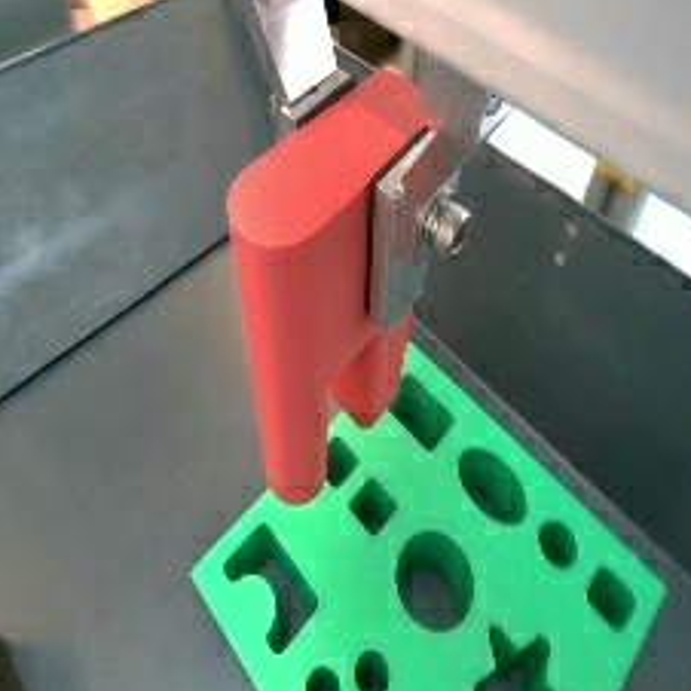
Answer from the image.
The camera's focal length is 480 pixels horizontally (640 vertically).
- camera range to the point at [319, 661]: 0.297 meters
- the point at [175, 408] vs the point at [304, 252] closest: the point at [304, 252]
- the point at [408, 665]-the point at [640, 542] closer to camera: the point at [408, 665]
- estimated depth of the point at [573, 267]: 0.368 meters
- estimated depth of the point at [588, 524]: 0.347 meters
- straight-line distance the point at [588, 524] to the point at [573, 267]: 0.144 meters
